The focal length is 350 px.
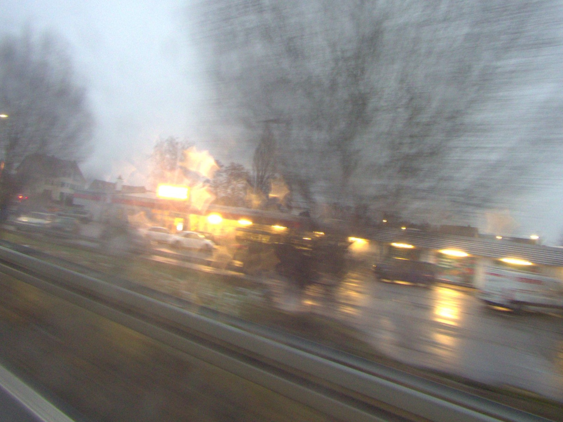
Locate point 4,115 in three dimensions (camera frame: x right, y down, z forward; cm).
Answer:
(-843, -279, 1065)

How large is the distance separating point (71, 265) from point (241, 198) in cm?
1441

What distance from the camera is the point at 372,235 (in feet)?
18.7

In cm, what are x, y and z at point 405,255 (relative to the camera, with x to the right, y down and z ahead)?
(189, 65, 527)

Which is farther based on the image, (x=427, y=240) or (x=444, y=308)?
(x=444, y=308)

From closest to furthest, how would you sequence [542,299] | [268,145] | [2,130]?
1. [268,145]
2. [542,299]
3. [2,130]

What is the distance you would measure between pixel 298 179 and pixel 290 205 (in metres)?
0.40

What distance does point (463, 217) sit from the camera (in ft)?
15.1

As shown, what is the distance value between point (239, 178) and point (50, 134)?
1002 centimetres

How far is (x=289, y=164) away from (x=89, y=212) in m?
47.8

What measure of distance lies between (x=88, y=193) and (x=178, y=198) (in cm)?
2252

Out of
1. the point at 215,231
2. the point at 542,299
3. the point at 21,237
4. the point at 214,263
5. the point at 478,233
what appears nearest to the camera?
the point at 478,233

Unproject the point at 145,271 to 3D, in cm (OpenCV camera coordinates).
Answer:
(-704, 300, 1791)

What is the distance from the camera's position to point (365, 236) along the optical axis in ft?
18.0

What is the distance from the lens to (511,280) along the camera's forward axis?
19.5m

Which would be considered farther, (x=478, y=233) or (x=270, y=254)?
(x=270, y=254)

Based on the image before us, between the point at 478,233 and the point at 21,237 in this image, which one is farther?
the point at 21,237

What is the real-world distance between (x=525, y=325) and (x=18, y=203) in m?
15.7

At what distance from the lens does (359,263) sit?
18.9 ft

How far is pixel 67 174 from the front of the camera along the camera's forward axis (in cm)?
1334

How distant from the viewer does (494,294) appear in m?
20.1

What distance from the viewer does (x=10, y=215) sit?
1261 centimetres

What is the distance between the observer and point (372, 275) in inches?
219
